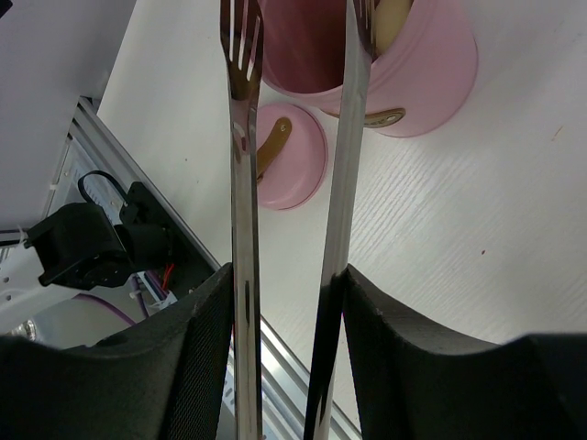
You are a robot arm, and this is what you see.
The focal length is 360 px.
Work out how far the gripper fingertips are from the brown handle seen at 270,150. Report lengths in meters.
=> Looks like 0.214 m.
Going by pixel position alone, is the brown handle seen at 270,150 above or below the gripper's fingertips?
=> The brown handle seen at 270,150 appears above the gripper's fingertips in the frame.
